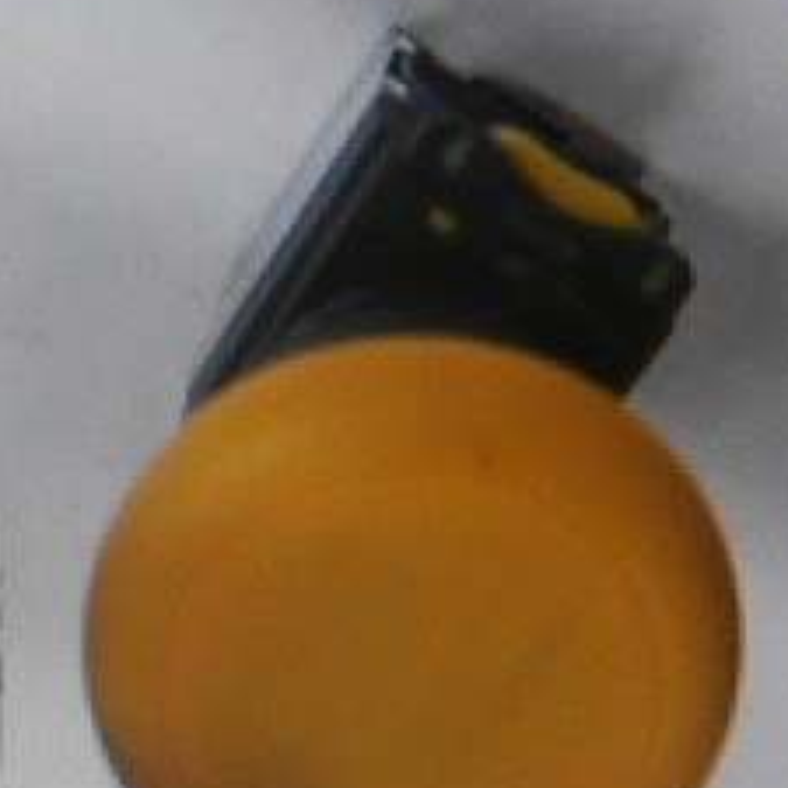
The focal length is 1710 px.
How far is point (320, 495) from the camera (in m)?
0.095
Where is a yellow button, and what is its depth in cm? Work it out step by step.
Pixel: (418, 632)
Edges: (89, 640), (737, 640)
Size in the image = 737 − 89 = 648 px
Actual size ≈ 3.8 cm
Distance = focal length × actual size / size in the image = 1710 × 3.8 / 648 = 10.0 cm
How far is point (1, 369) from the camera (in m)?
0.174
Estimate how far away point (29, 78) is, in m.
0.165
